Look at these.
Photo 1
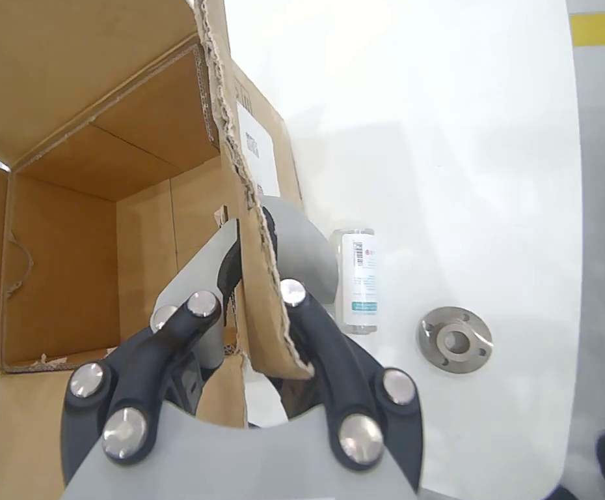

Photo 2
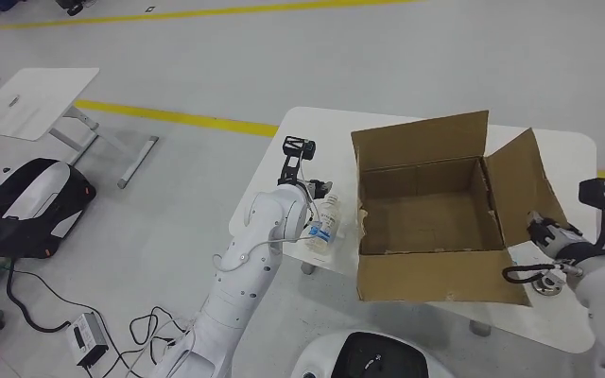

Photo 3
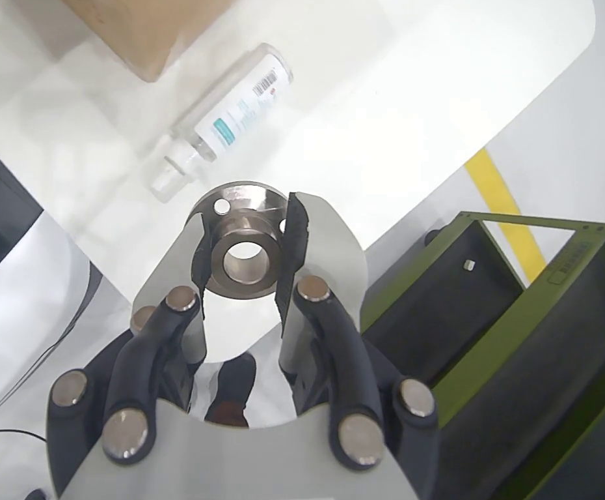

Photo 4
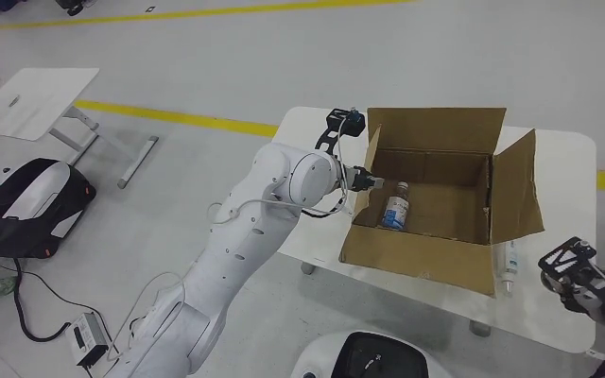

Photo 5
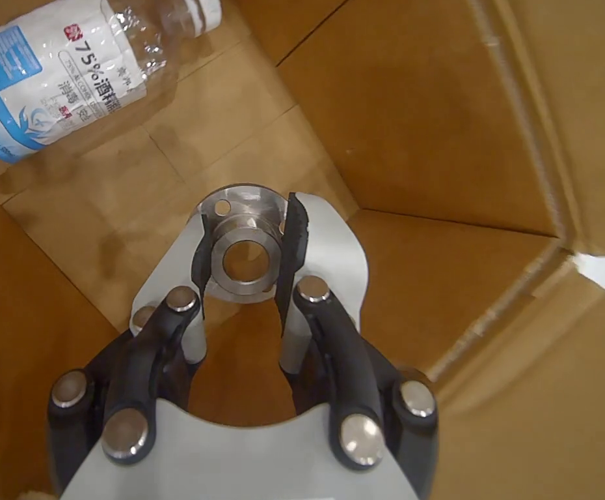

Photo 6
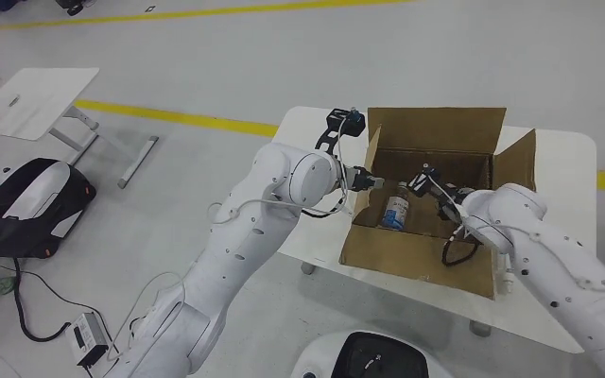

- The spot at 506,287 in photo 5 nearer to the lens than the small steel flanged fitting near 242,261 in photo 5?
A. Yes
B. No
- B
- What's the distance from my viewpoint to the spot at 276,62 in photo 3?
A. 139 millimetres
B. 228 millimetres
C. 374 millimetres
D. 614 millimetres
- B
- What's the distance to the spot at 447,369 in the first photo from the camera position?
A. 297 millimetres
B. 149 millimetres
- A
